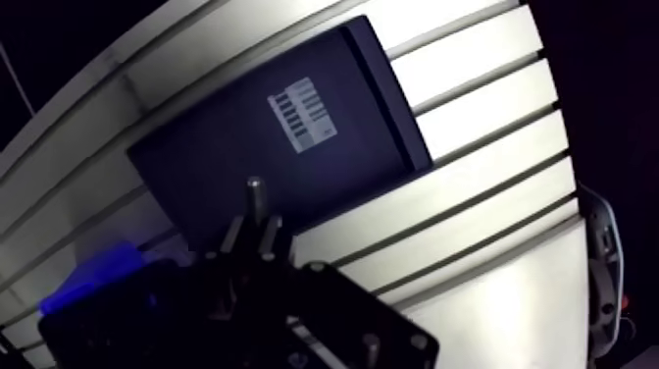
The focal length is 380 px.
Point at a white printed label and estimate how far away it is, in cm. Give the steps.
Pixel: (298, 108)
Opposite edges: (287, 86), (318, 143)
Size in pixels = √((318 − 287)² + (143 − 86)²) = 65 px
Actual size ≈ 5.1 cm
Depth = focal length × actual size / size in pixels = 380 × 5.1 / 65 = 29.8 cm
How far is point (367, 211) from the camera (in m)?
0.327
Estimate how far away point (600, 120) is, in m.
1.192
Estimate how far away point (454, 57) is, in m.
0.273
